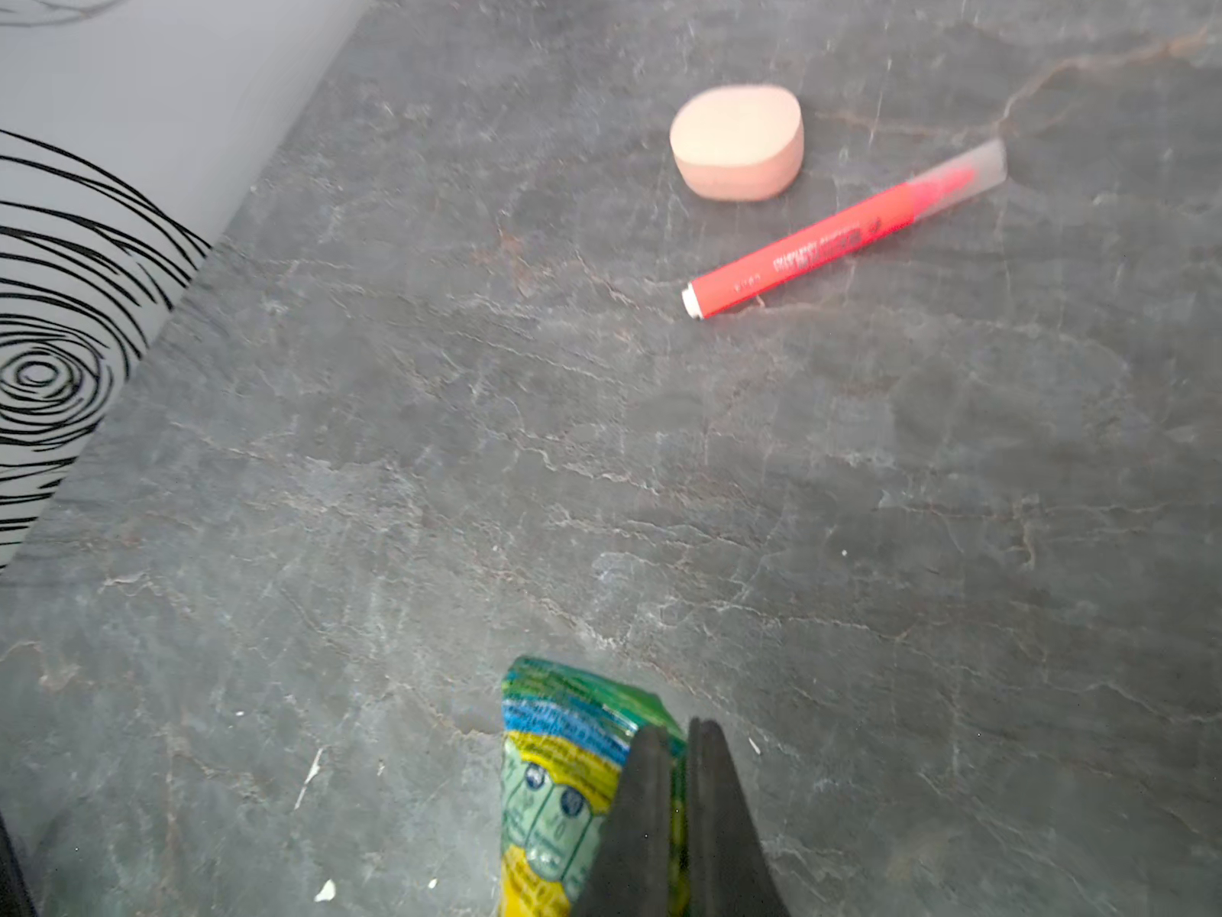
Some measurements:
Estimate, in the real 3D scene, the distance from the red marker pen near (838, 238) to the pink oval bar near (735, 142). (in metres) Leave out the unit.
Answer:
0.060
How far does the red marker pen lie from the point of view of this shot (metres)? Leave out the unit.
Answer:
0.211
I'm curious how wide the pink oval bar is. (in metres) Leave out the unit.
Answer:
0.060
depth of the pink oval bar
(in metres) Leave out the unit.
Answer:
0.222
